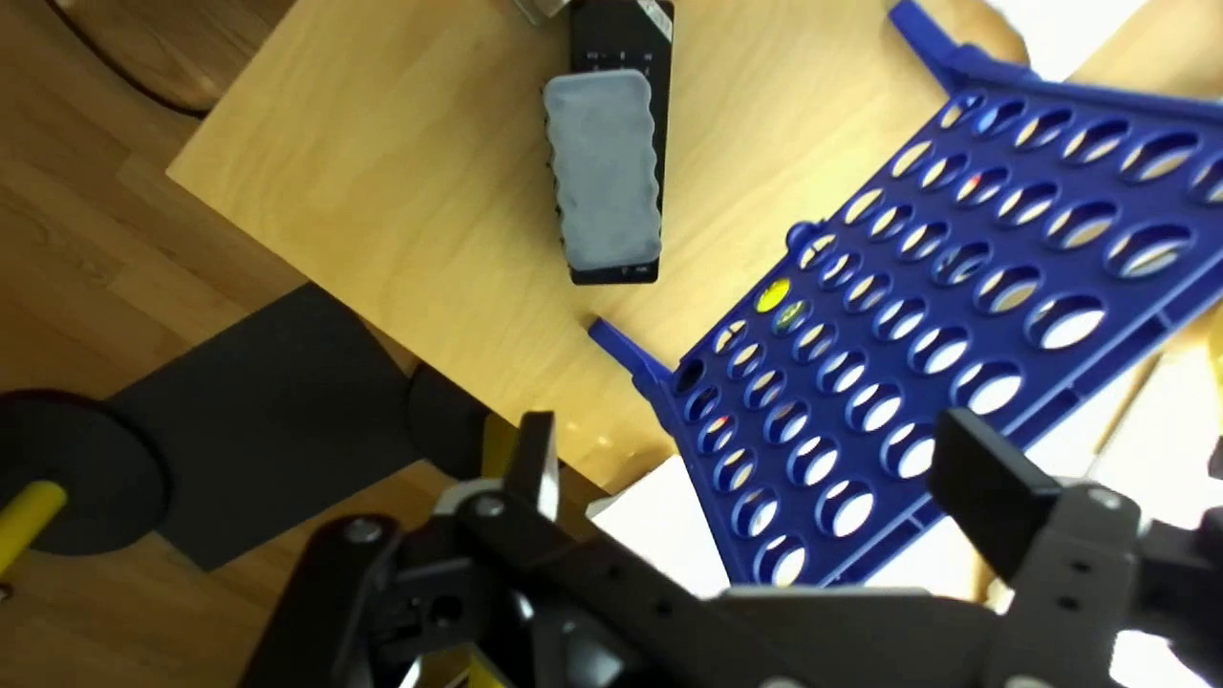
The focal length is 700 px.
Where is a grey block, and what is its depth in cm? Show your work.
Position in the image: (596, 101)
Endpoints: (594, 71), (615, 266)
Apparent size = √((615 − 594)² + (266 − 71)²) = 196 px
Real size ≈ 10.5 cm
Depth = focal length × real size / apparent size = 700 × 10.5 / 196 = 37.5 cm
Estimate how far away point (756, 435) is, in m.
0.333
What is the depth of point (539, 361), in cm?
47.6
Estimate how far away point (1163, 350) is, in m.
0.536
